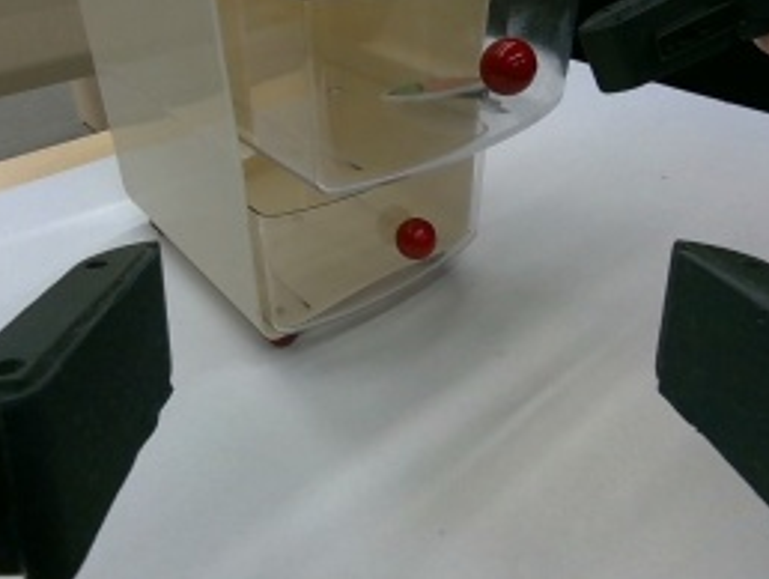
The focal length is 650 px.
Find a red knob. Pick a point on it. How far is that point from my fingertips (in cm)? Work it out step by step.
Where the fingertips would meet: pixel (418, 273), depth ≈ 11.4 cm
Red knob: pixel (511, 61), depth ≈ 19.5 cm
Ahead = object depth − fingertip depth = 19.5 − 11.4 = 8.1 cm
Right of the fingertips ≈ 3.5 cm
Down from the fingertips ≈ -5.8 cm
Distance = √(ahead² + right² + down²) = √(8.1² + 3.5² + (-5.8)²) = 10.6 cm
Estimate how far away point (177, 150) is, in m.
0.276
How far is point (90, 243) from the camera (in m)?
0.371
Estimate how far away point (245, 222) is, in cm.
24.3
